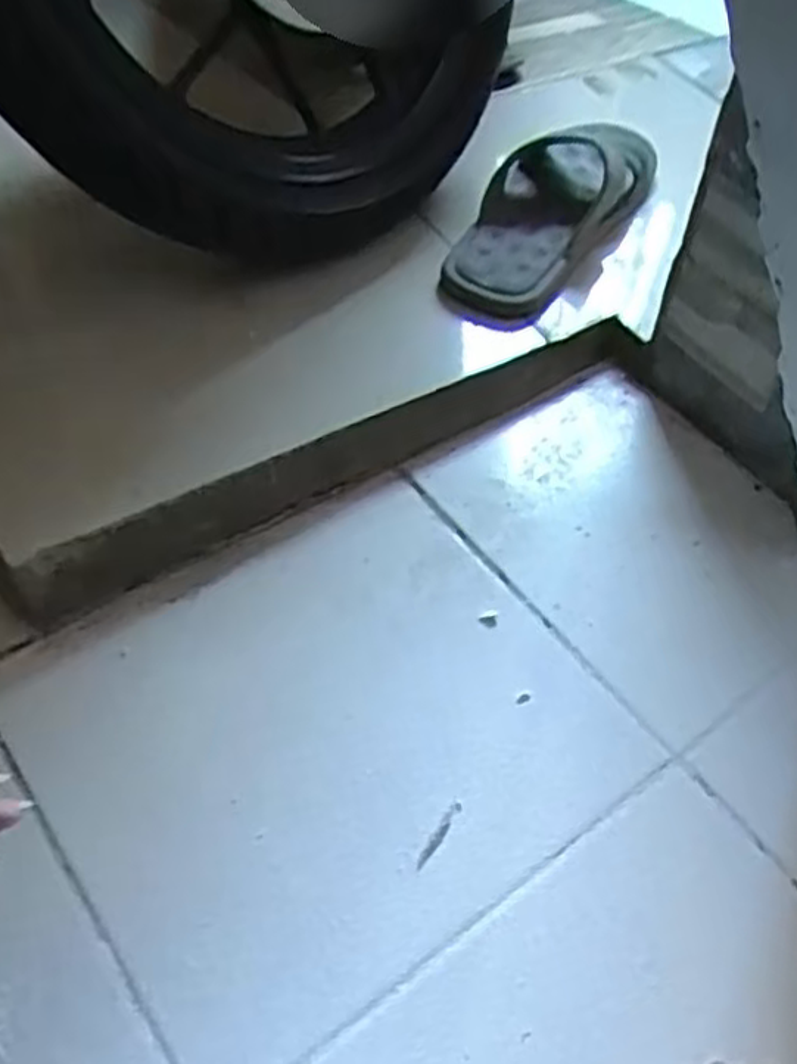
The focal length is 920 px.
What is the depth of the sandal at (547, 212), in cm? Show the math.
Endpoints: (612, 124), (483, 317)
Real span ≈ 19.9 cm
Span in the image = √((612 - 483)² + (317 - 124)²) = 232 px
Depth = focal length · real span / span in the image = 920 · 19.9 / 232 = 78.9 cm
